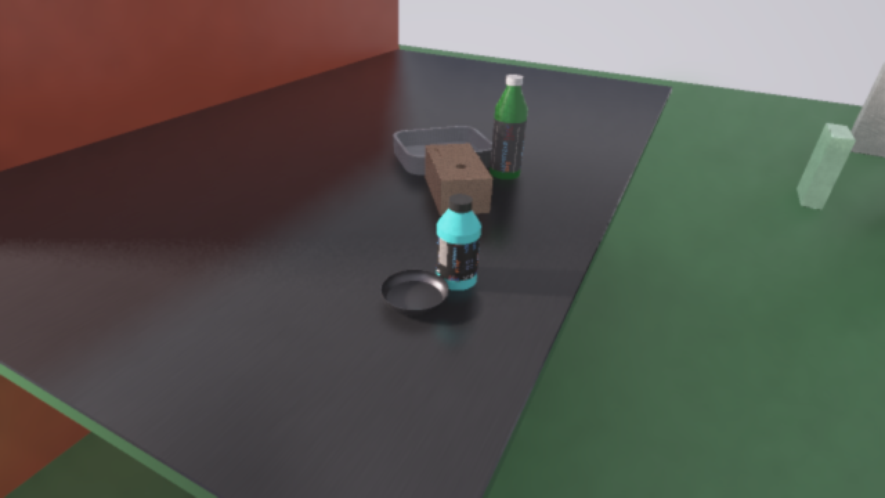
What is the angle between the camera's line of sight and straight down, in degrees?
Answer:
58
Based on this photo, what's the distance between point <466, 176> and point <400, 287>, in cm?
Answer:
26
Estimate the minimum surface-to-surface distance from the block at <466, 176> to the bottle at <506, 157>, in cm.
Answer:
5
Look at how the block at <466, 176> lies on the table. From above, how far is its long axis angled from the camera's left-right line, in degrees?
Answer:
79
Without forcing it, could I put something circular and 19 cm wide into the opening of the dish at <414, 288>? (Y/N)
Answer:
N
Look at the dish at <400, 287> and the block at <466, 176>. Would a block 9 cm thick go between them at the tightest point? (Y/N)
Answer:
Y
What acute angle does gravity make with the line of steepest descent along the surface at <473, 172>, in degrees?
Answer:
89
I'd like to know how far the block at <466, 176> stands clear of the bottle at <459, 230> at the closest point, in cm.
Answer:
15
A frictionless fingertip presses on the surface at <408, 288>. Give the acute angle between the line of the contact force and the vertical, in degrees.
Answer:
1
